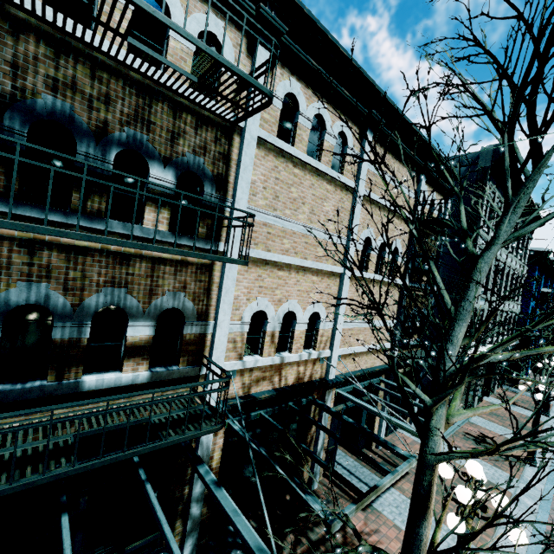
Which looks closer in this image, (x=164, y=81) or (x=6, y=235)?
(x=6, y=235)

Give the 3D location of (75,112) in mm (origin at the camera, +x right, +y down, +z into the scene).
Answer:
(-2823, -2313, 3885)

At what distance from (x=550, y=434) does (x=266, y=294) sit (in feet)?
16.2

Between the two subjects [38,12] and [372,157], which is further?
[372,157]

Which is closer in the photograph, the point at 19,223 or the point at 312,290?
the point at 19,223

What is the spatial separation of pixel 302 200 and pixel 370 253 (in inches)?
140

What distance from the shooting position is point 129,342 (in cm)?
468

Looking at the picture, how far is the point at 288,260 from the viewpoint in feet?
22.1

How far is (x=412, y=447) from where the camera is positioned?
11492 millimetres

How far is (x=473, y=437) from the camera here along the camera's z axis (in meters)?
13.1

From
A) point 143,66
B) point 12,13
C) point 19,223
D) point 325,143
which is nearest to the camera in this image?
point 19,223

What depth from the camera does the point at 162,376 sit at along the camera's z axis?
5035 mm

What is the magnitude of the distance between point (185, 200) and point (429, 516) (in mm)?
6073

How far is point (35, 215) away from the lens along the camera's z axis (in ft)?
12.1

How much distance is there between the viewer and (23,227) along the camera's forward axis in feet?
8.70

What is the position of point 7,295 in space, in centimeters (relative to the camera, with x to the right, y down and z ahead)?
(-354, 24, 363)

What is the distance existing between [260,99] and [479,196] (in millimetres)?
13270

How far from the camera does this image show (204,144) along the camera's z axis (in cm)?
514

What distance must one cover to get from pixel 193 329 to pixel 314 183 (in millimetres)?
4630

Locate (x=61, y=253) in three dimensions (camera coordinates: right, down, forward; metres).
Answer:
(-3.08, -0.34, 3.96)

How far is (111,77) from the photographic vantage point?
4102mm

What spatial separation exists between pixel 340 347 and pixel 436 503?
18.5 feet

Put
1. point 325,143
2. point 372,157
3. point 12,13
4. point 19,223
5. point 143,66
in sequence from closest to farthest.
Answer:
point 19,223
point 12,13
point 143,66
point 325,143
point 372,157
